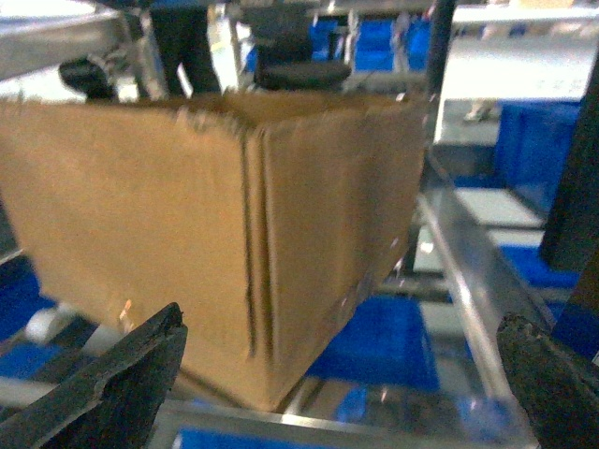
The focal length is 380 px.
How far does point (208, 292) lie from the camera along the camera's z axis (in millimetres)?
243

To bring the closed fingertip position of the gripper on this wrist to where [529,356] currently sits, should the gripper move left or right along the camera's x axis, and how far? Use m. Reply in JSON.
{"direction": "right", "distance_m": 0.043}

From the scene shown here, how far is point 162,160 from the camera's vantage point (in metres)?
0.220

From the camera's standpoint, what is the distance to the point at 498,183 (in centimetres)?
85.9

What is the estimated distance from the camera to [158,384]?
0.088 meters

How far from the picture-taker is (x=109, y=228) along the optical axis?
0.285 m

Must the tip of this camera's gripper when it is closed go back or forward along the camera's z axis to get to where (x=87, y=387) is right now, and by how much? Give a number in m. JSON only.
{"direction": "back", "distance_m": 0.033}

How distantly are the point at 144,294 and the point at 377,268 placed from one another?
223 mm

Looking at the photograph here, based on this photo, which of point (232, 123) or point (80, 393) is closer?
point (80, 393)

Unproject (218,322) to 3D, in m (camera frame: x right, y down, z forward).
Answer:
(-0.057, 0.060, 0.250)

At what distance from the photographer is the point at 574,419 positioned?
0.074 meters

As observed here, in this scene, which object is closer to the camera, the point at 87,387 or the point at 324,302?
the point at 87,387

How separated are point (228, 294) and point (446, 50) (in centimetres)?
81.1

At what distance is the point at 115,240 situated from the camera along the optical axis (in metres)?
0.286

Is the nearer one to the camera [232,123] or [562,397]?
[562,397]

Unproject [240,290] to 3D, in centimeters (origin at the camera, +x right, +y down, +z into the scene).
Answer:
(-3.8, 3.5, 22.3)

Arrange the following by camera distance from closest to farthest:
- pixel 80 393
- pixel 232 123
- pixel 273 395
pixel 80 393 → pixel 232 123 → pixel 273 395

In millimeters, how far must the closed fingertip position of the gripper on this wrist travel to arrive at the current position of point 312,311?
177

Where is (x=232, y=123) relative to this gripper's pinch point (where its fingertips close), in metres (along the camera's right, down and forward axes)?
(-0.044, -0.075, 0.081)

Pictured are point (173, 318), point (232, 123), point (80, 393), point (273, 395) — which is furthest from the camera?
point (273, 395)

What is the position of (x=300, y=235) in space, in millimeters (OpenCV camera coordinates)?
(-2, 2, 232)

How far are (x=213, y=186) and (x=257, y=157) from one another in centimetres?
3.5

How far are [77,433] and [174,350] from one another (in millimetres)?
33

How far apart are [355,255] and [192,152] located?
0.549ft

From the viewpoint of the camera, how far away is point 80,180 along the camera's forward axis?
277 mm

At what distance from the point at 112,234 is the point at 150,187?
75 mm

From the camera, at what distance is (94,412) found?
0.066 meters
